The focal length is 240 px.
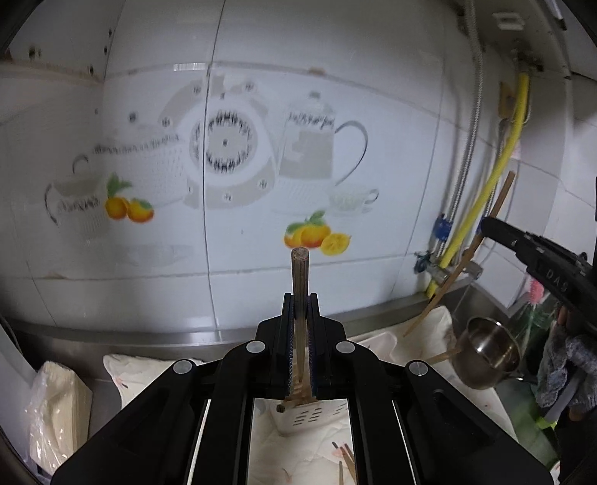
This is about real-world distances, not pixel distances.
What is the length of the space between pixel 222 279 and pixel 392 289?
1.049 feet

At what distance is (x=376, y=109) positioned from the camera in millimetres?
256

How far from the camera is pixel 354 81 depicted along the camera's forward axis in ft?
0.757

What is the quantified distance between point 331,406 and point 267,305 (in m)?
0.177

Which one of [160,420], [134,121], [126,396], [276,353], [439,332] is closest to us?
[160,420]

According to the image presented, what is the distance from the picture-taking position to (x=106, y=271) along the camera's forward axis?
238 millimetres

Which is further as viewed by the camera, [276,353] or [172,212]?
[172,212]

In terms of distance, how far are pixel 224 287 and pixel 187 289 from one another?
0.173ft

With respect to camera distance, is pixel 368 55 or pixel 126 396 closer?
pixel 368 55

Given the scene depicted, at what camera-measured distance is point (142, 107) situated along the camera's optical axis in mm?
174

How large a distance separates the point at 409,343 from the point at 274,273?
0.369 meters

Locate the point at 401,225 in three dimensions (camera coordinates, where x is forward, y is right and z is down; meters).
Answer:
(0.363, 0.169, -0.027)

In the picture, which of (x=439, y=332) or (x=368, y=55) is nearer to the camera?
(x=368, y=55)

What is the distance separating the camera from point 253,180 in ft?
0.839

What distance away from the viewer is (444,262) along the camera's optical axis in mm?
442

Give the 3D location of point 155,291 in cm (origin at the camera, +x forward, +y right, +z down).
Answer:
(27.7, -19.7, 6.7)

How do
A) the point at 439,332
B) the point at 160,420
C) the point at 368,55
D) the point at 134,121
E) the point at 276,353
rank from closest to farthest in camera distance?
the point at 160,420, the point at 276,353, the point at 134,121, the point at 368,55, the point at 439,332

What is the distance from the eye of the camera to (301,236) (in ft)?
1.024

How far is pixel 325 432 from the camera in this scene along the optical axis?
11.57 inches

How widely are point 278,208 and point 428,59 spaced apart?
325 millimetres

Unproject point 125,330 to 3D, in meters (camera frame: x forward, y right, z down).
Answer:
(0.287, -0.281, 0.143)

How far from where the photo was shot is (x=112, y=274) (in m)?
0.243

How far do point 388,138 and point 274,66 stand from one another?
0.571 feet
